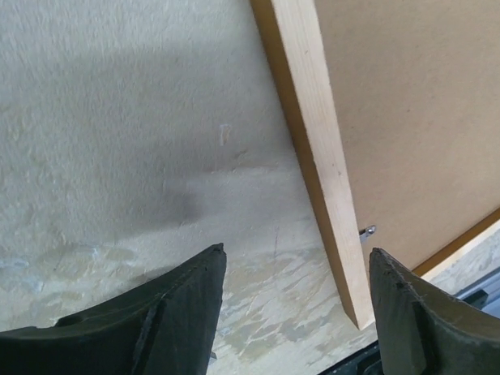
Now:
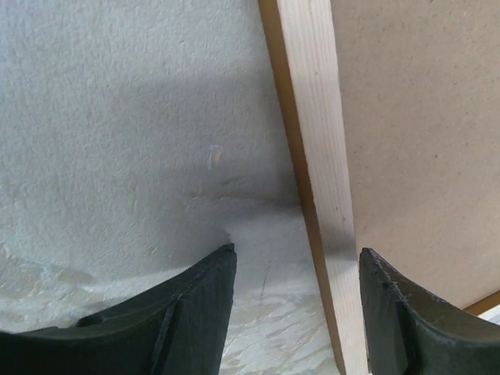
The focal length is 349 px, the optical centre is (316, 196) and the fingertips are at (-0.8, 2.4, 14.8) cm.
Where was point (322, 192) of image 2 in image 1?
[320, 152]
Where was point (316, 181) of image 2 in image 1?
[314, 143]
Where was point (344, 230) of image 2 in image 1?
[341, 182]
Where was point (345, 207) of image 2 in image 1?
[340, 163]
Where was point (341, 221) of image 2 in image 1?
[337, 175]
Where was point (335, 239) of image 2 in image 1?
[334, 191]
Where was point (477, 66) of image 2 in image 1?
[433, 29]
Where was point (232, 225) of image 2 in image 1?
[244, 193]
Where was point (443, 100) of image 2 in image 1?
[409, 61]
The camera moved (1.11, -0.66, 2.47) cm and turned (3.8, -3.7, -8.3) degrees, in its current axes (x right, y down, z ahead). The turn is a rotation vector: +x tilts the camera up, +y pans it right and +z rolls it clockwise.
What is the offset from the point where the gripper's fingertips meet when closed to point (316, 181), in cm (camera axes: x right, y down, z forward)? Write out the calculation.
Match in image 1: (314, 143)
Lens distortion: small
Without the rotation = (314, 143) rotated by (-3.8, 3.7, 8.3) degrees = (342, 168)
Shift in x = 342 − 316 = 26 px
Pixels from centre = 342 − 316 = 26 px
Depth = (focal length × move right − pixels from centre × move ahead) / shift = (349 × 1.11 − 26 × 2.47) / 26 = (387.39 − 64.22) / 26 = 323.17 / 26 = 12.4 cm
Right of the camera = (x − centre x) × depth / focal length = (316 − 316) × 12.4 / 349 = 0.0 cm
Down from the camera = (y − centre y) × depth / focal length = (181 − 196) × 12.4 / 349 = -0.5 cm
From the fingertips = (right, down, depth) − fingertips = (0.0, -0.5, 12.4) − (-0.8, 2.4, 14.8) = (0.8, -2.9, -2.4) cm
Between the fingers? no
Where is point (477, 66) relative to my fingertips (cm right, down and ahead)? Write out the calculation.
Match in image 1: (433, 29)
Lens distortion: small
Without the rotation = (433, 29) rotated by (-3.8, 3.7, 8.3) degrees = (476, 73)
Shift in y = 73 − 66 = 7 px, too small to triangulate
Depth by eye ≈ 13.8 cm
Right of the camera = (x − centre x) × depth / focal length = (477 − 316) × 13.8 / 349 = 6.4 cm
Down from the camera = (y − centre y) × depth / focal length = (66 − 196) × 13.8 / 349 = -5.1 cm
From the fingertips = (right, down, depth) − fingertips = (6.4, -5.1, 13.8) − (-0.8, 2.4, 14.8) = (7.2, -7.5, -1.0) cm
Between the fingers? no
